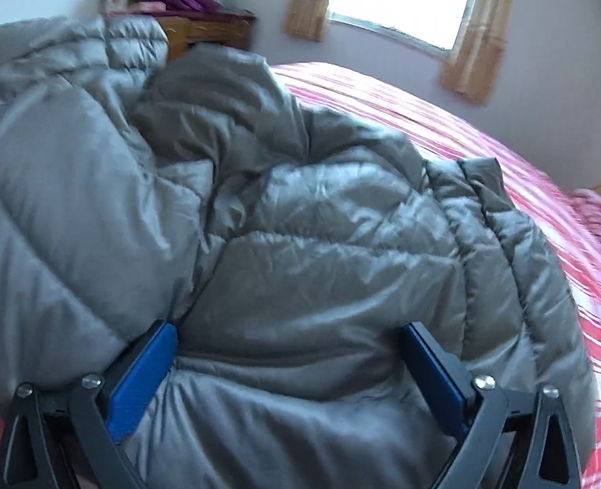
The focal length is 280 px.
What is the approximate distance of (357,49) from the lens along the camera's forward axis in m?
1.594

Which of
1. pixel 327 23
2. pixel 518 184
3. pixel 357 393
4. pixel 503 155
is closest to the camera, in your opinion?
pixel 357 393

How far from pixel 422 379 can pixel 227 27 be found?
218.1 cm

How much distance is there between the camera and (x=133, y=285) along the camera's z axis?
0.286 ft

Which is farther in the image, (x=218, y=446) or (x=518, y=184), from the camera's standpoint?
(x=518, y=184)

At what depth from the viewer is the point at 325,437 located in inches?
2.79

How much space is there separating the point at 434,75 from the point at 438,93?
135 millimetres

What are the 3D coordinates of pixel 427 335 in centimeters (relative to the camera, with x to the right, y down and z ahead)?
(4.8, 3.3, 9.2)

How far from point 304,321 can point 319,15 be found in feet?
6.936

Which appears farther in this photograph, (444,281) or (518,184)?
(518,184)

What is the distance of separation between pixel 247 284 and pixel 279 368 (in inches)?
1.28

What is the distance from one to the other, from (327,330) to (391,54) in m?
2.092

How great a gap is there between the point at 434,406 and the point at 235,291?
8.1 cm

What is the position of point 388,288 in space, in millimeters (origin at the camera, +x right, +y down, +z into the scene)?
(34, 17, 103)

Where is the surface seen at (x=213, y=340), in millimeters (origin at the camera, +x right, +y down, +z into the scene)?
(-31, 35, 93)

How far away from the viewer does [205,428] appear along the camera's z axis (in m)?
0.071

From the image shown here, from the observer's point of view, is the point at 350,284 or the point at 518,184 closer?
the point at 350,284

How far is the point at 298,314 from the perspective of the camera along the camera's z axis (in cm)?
9.5

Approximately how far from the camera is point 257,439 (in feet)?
0.233

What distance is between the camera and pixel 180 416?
7.2 centimetres

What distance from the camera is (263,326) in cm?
9.3

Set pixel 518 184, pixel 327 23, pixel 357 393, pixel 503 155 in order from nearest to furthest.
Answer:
pixel 357 393, pixel 518 184, pixel 503 155, pixel 327 23

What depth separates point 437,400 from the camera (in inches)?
2.82
